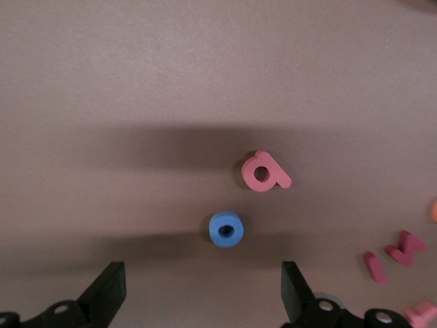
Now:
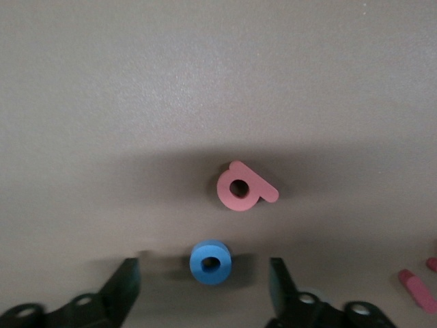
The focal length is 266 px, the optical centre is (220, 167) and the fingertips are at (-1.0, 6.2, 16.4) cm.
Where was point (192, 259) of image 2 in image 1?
[211, 225]
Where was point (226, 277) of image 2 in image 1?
[237, 241]
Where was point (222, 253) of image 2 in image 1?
[237, 223]
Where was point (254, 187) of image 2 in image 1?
[273, 174]
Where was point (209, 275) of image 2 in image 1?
[224, 239]
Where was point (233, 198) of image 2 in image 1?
[255, 180]
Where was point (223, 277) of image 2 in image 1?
[235, 242]
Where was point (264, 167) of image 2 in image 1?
[283, 157]
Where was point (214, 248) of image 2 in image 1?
[230, 218]
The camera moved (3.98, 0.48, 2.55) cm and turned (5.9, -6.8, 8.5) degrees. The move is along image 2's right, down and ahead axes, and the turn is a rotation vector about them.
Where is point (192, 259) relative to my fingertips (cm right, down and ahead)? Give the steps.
In image 1: (211, 225)
Lens distortion: small
Corrected for the turn = (211, 225) rotated by (-5.9, 6.8, -8.5) degrees = (254, 253)
Disparity in x = 254 − 192 = 62 px
Pixels from centre = 254 − 220 = 34 px
Depth = (focal length × move right − pixels from centre × move ahead) ÷ disparity = (266 × 3.98 − 34 × 2.55) ÷ 62 = (1058.68 − 86.7) ÷ 62 = 971.98 ÷ 62 = 15.7 cm
Right of the camera = (x − centre x) × depth ÷ focal length = (192 − 220) × 15.7 ÷ 266 = -1.7 cm
Down from the camera = (y − centre y) × depth ÷ focal length = (259 − 167) × 15.7 ÷ 266 = 5.4 cm
From the fingertips = (right, down, depth) − fingertips = (-1.7, 5.4, 15.7) − (-1.0, 6.2, 16.4) = (-0.7, -0.8, -0.7) cm
Between the fingers? yes
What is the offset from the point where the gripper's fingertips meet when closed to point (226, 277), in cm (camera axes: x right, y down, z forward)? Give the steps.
In image 1: (237, 241)
Lens distortion: small
Corrected for the turn = (237, 241) rotated by (-5.9, 6.8, -8.5) degrees = (284, 267)
Disparity in x = 284 − 226 = 58 px
Pixels from centre = 284 − 220 = 64 px
Depth = (focal length × move right − pixels from centre × move ahead) ÷ disparity = (266 × 3.98 − 64 × 2.55) ÷ 58 = (1058.68 − 163.2) ÷ 58 = 895.48 ÷ 58 = 15.4 cm
Right of the camera = (x − centre x) × depth ÷ focal length = (226 − 220) × 15.4 ÷ 266 = 0.3 cm
Down from the camera = (y − centre y) × depth ÷ focal length = (277 − 167) × 15.4 ÷ 266 = 6.4 cm
From the fingertips = (right, down, depth) − fingertips = (0.3, 6.4, 15.4) − (-1.0, 6.2, 16.4) = (1.3, 0.2, -1.0) cm
Between the fingers? yes
